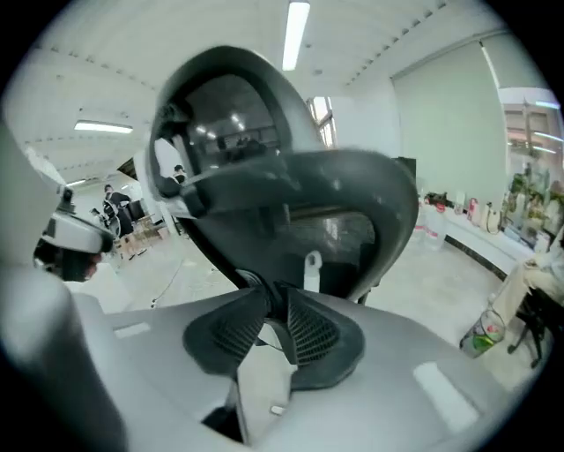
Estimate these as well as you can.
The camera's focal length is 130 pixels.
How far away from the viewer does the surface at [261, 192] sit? The surface at [261, 192] is at a depth of 10.3 centimetres.
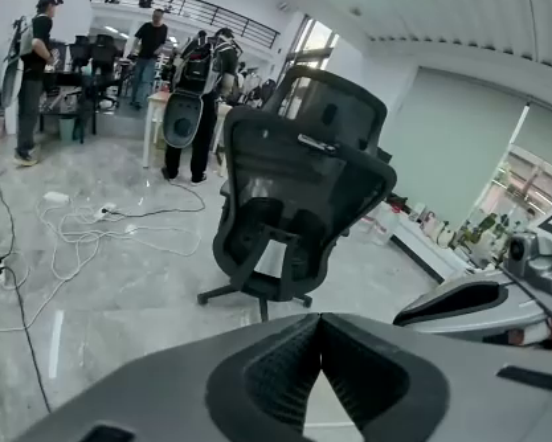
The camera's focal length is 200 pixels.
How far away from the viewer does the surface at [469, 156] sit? The surface at [469, 156] is at a depth of 175.0 centimetres.
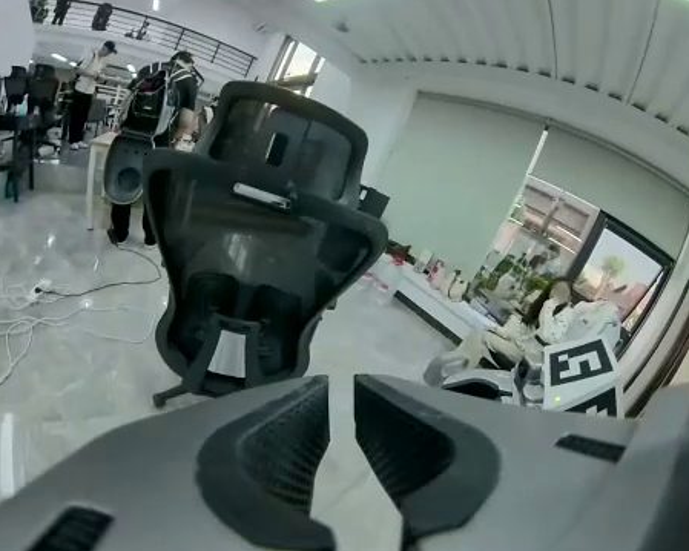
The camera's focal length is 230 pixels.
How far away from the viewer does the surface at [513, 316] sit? The surface at [513, 316] is at a depth of 219.7 centimetres.
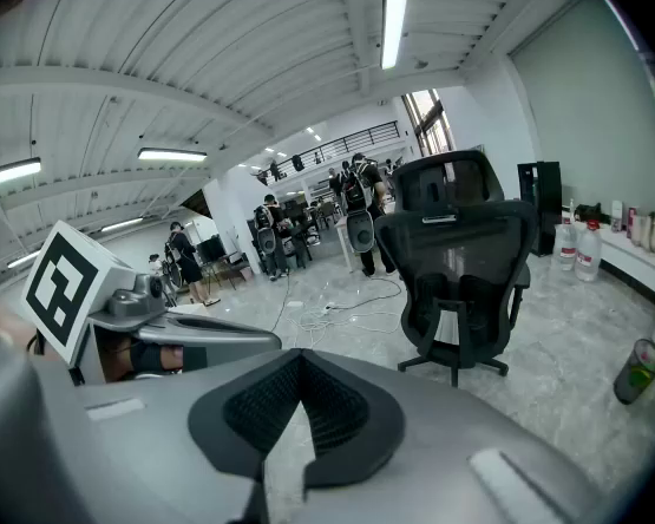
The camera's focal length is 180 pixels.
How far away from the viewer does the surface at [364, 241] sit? The surface at [364, 241] is at a depth of 204.8 centimetres.
